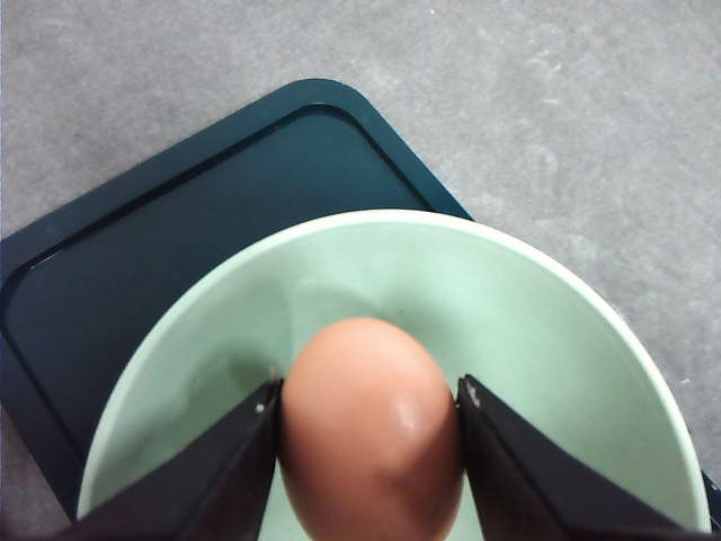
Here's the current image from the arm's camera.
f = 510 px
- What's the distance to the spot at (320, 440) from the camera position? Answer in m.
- 0.100 m.
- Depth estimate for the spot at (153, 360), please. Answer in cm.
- 11.8 cm.
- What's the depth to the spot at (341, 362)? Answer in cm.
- 10.8 cm.
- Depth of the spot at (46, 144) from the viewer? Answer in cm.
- 20.0 cm.
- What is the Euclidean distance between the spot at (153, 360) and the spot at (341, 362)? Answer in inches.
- 1.8 in.
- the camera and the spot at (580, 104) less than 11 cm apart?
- Nope.
